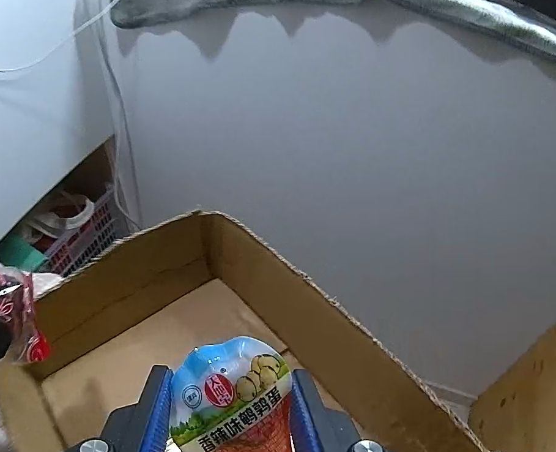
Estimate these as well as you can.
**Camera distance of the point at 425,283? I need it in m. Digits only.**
0.669

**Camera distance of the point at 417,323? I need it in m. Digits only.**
0.742

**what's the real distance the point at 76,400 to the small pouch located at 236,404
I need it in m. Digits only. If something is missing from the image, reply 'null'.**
0.160

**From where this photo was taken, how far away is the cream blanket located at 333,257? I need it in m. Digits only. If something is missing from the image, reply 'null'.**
null

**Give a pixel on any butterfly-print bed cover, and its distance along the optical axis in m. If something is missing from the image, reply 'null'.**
null

